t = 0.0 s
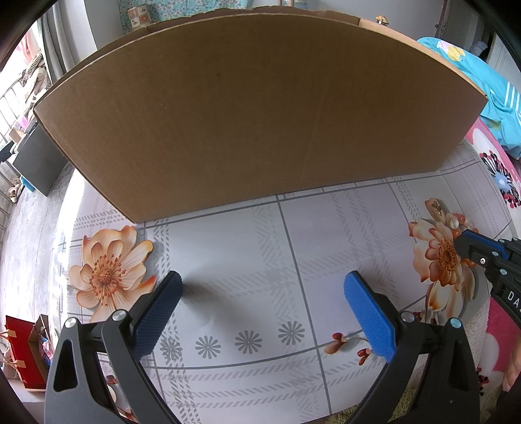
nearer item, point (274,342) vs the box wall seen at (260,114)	box wall seen at (260,114)
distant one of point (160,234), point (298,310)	point (160,234)
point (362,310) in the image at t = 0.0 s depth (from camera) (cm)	8.3
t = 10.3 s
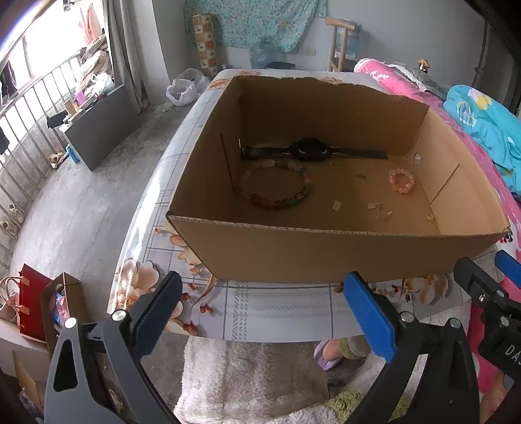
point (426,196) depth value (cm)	22.8
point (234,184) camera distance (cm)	23.2
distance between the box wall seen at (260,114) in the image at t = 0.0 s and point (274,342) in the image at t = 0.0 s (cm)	11.5
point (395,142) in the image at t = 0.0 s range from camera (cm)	10.2
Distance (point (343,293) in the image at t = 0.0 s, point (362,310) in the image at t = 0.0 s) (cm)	2.6
